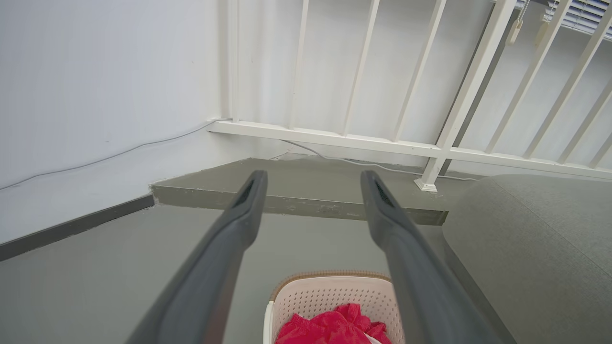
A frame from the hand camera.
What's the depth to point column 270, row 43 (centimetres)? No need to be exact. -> 81 centimetres.
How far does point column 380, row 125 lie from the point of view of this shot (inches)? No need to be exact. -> 42 inches.
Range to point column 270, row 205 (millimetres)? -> 780 millimetres.
